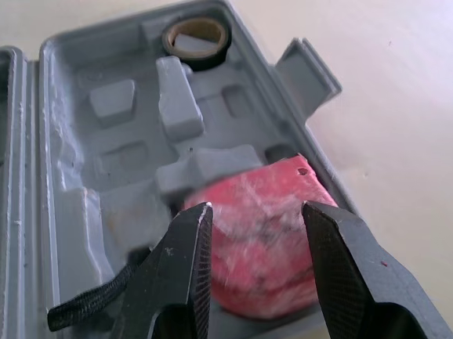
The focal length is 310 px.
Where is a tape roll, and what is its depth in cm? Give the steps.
Position in the image: (207, 29)
Opposite edges: (164, 48), (230, 39)
Size in the image = √((230 − 164)² + (48 − 39)²) = 67 px
Actual size ≈ 4.1 cm
Distance from the camera = focal length × actual size ÷ size in the image = 310 × 4.1 ÷ 67 = 19.0 cm
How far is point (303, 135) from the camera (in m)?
0.14
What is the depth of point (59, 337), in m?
0.10
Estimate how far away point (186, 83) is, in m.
0.16
